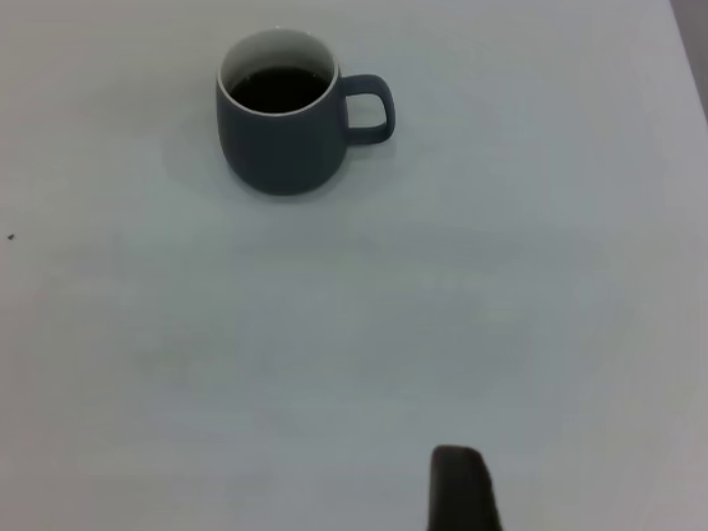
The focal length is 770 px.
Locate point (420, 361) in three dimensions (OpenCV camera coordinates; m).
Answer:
(0.044, 0.064, 0.516)

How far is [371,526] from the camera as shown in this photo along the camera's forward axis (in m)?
0.46

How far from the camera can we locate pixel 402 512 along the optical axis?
18.27 inches

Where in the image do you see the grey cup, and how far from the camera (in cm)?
(286, 116), 51.0 cm

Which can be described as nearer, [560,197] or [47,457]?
[47,457]

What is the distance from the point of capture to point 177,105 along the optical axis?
0.63 m

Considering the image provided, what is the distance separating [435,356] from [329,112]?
0.591 feet

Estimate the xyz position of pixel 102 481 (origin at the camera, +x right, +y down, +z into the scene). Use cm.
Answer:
(-15.3, 13.2, 46.8)

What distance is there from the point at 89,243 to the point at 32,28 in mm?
233

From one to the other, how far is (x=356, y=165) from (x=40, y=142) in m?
0.25

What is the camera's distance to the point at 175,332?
0.52 metres

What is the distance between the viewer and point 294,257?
55.6 centimetres

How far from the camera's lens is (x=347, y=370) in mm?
511

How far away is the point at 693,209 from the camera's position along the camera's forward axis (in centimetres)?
58.7

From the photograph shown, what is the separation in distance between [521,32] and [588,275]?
24.2 centimetres

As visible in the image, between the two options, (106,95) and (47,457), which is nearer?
(47,457)

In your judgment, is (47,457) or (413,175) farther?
(413,175)

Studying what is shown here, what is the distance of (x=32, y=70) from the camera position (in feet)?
2.11
